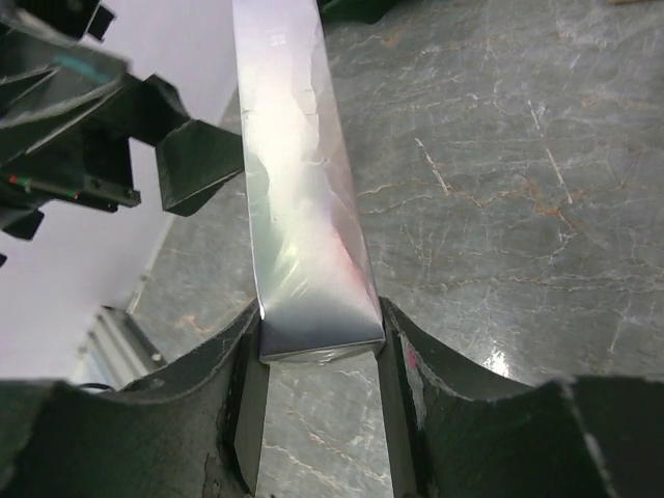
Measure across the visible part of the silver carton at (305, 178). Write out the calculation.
Physical size ≈ 3.6 cm
Edge pixels: (247, 184), (351, 175)
Size in pixels = sqrt((351 - 247)^2 + (184 - 175)^2) = 104 px
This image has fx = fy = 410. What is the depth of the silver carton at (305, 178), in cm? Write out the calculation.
Distance from the camera = focal length * physical size / size in pixels = 410 * 3.6 / 104 = 14.2 cm
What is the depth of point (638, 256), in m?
0.236
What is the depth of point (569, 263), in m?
0.258
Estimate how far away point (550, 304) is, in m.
0.257
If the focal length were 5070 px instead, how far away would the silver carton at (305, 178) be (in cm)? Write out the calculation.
Distance from the camera = focal length * physical size / size in pixels = 5070 * 3.6 / 104 = 175.5 cm
